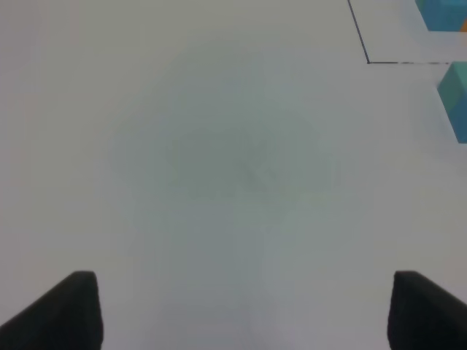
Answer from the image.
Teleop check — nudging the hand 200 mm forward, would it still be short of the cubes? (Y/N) Y.
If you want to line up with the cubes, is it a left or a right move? Right.
